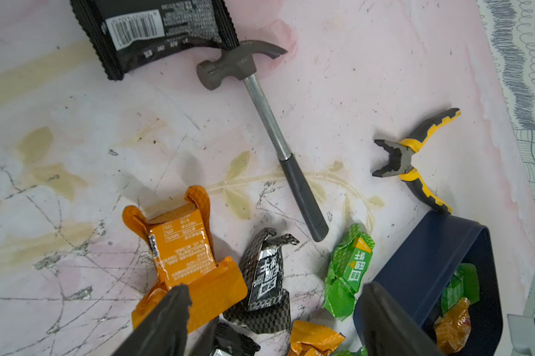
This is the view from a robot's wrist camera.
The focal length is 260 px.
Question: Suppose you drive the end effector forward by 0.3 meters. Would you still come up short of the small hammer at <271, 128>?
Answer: nope

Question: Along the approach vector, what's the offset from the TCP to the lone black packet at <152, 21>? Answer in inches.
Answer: Looks like 3.5 inches.

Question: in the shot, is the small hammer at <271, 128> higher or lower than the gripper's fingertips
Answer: In the shot, the small hammer at <271, 128> appears higher than the gripper's fingertips.

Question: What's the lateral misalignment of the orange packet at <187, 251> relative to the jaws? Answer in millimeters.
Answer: 55 millimeters left, roughly.

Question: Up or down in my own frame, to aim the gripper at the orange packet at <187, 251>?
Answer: Go down.

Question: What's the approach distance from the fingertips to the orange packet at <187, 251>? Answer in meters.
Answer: 0.056 meters ahead.

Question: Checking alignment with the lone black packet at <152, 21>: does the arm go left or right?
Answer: For the lone black packet at <152, 21>, it's left.

